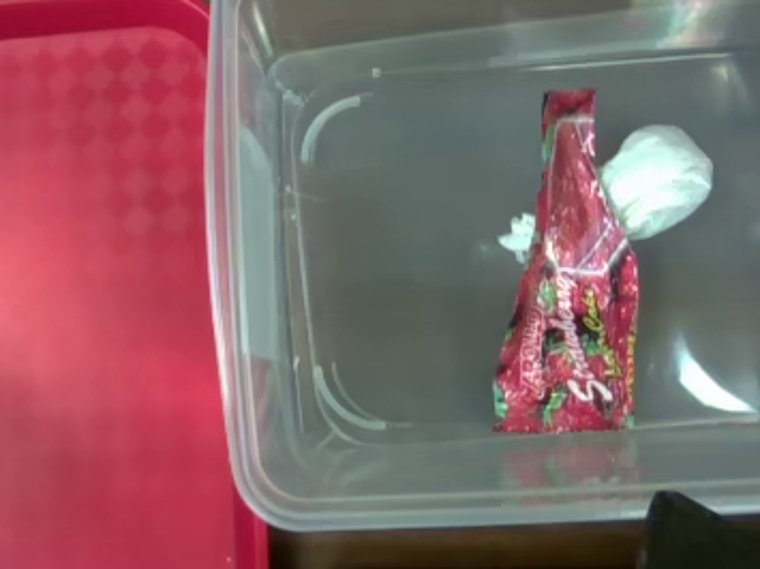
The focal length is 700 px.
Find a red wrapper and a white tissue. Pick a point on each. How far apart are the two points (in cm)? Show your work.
Red wrapper: at (566, 368), depth ≈ 27.0 cm
White tissue: at (658, 174), depth ≈ 26.7 cm
Offset across the image ≈ 8.3 cm
Depth offset = 27.0 - 26.7 = 0.3 cm
Distance = sqrt(offset across the image^2 + depth offset^2) = sqrt(8.3^2 + 0.3^2) = 8.3 cm
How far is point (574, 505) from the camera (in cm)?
19.1
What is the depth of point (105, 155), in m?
0.32
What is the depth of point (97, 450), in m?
0.30
